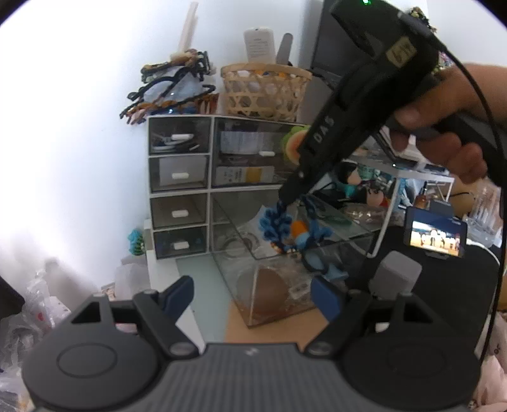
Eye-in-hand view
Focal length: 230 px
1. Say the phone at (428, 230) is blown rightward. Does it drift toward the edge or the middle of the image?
The edge.
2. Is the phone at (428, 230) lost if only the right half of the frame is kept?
No.
